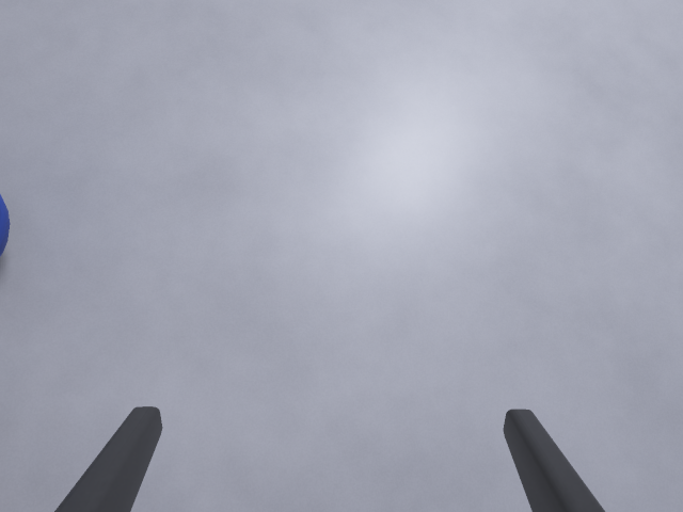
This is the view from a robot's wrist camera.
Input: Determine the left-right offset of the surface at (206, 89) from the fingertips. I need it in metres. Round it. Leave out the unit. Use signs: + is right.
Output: -0.07
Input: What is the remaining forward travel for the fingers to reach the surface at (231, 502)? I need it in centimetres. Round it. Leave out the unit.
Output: 4
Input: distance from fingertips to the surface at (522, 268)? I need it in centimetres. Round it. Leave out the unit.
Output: 16
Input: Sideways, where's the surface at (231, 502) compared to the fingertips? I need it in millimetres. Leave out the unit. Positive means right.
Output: -44
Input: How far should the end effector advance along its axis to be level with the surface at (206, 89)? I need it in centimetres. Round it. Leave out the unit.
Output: 17
